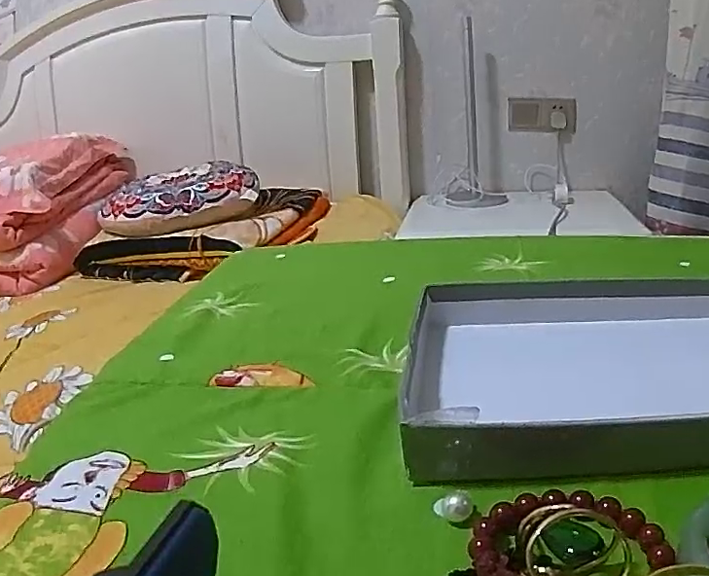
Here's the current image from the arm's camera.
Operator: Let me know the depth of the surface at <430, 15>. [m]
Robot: around 1.43 meters
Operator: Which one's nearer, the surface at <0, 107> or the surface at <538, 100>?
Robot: the surface at <538, 100>
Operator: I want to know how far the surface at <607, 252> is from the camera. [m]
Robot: around 0.55 meters
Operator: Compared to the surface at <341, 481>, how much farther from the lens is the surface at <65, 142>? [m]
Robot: around 1.17 meters
